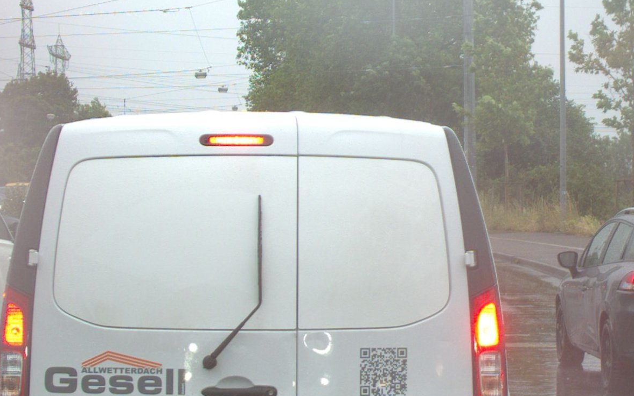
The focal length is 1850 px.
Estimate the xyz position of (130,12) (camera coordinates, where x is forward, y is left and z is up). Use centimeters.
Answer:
(579, 58, 57)

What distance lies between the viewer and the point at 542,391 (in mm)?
5777

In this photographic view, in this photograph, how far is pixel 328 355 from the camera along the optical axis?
5.76m

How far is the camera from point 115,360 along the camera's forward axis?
19.0 ft

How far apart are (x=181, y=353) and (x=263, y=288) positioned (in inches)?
12.9

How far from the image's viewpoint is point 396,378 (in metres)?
5.77

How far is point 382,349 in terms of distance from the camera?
5.78 metres

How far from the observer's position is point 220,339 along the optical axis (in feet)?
18.9

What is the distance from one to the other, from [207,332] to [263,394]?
0.86 ft

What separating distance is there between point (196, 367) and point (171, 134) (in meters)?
0.74

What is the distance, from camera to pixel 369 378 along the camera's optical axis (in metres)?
5.77

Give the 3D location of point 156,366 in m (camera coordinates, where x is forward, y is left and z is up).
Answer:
(5.76, 0.50, -0.52)

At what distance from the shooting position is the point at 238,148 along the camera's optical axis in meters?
5.84

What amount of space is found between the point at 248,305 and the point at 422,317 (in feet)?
1.79

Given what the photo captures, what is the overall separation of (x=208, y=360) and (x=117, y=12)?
1.12 m

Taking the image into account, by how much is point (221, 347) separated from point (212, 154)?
0.60 m

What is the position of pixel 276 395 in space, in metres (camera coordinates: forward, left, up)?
(5.76, 0.13, -0.61)

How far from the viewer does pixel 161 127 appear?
5.88 m
